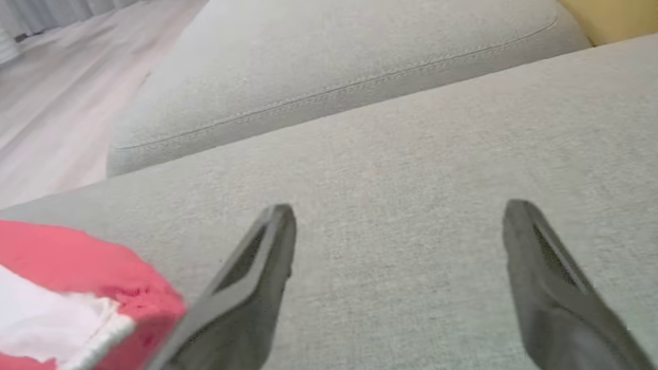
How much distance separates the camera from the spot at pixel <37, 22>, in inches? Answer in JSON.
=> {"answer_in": 145.7}
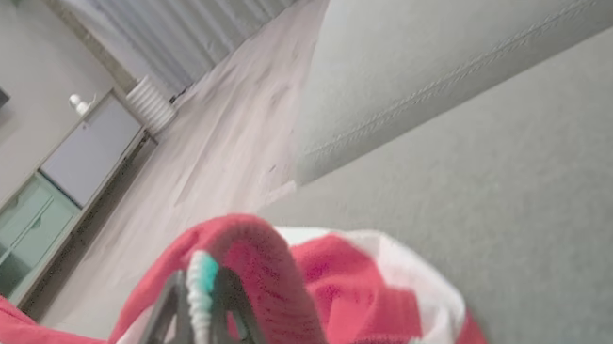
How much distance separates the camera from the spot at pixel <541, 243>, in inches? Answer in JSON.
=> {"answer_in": 8.8}
